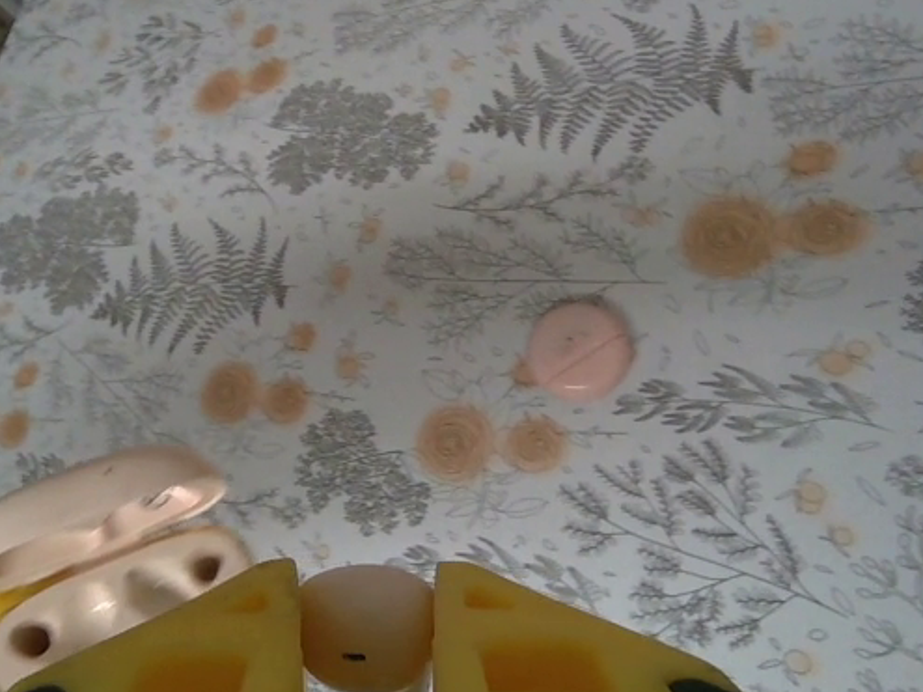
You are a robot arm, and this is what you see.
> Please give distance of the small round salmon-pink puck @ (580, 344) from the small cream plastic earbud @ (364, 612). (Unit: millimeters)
roughly 291 millimeters
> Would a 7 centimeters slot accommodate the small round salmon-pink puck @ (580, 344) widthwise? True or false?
true
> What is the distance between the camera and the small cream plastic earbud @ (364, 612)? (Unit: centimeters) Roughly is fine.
Estimated at 8 centimeters.
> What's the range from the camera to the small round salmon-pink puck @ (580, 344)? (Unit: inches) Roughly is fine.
14 inches or so.
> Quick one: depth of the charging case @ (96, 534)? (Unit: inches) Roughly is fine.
Looks like 6 inches.
